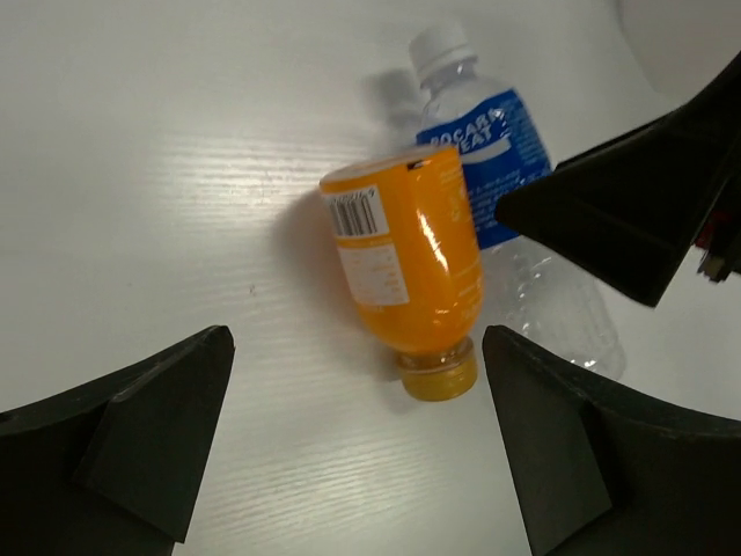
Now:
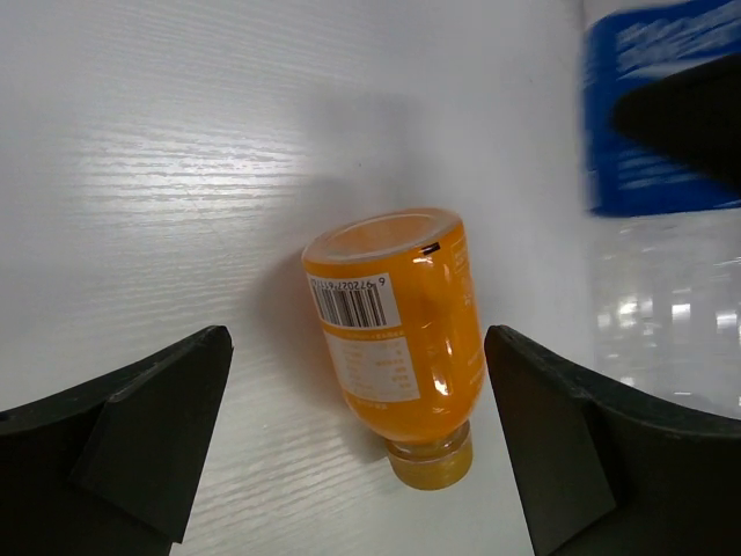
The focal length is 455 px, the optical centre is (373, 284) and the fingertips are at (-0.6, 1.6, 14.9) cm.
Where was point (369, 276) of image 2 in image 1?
[361, 188]
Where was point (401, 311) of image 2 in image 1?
[388, 218]
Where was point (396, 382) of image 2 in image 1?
[388, 287]
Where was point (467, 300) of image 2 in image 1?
[455, 217]
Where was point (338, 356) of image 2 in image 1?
[342, 266]
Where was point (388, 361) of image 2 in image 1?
[381, 267]
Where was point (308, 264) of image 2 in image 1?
[321, 186]
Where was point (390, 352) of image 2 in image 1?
[382, 258]
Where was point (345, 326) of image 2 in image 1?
[347, 235]
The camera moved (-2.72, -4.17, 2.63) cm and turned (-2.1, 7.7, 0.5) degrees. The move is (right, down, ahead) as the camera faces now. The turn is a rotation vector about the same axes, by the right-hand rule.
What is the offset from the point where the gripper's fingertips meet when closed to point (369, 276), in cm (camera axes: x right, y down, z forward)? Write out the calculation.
In image 1: (361, 188)
Lens distortion: small
Corrected for the turn = (361, 188) rotated by (2.1, -7.7, -0.5) degrees = (298, 169)
Parallax in y = 169 - 276 = -107 px
Pixels from centre = 169 - 284 = -115 px
Depth = (focal length × move down - pixels from centre × move ahead) / parallax = (455 × (-4.17) - (-115) × 2.63) / (-107) = (-1897.35 - (-302.45)) / (-107) = -1594.9 / (-107) = 14.9 cm
Right of the camera = (x - centre x) × depth / focal length = (369 - 373) × 14.9 / 455 = -0.1 cm
Down from the camera = (y - centre y) × depth / focal length = (276 - 284) × 14.9 / 455 = -0.3 cm
Offset = (right, down, depth) - fingertips = (-0.1, -0.3, 14.9) - (-0.6, 1.6, 14.9) = (0.5, -1.9, 0.0) cm
Between the fingers? no
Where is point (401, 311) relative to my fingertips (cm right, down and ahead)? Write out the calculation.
In image 1: (388, 218)
Lens distortion: small
Corrected for the turn = (388, 218) rotated by (2.1, -7.7, -0.5) degrees = (326, 201)
Parallax in y = 201 - 311 = -110 px
Pixels from centre = 201 - 284 = -83 px
Depth = (focal length × move down - pixels from centre × move ahead) / parallax = (455 × (-4.17) - (-83) × 2.63) / (-110) = (-1897.35 - (-218.29)) / (-110) = -1679.06 / (-110) = 15.3 cm
Right of the camera = (x - centre x) × depth / focal length = (401 - 373) × 15.3 / 455 = 0.9 cm
Down from the camera = (y - centre y) × depth / focal length = (311 - 284) × 15.3 / 455 = 0.9 cm
Offset = (right, down, depth) - fingertips = (0.9, 0.9, 15.3) - (-0.6, 1.6, 14.9) = (1.5, -0.7, 0.4) cm
Between the fingers? maybe
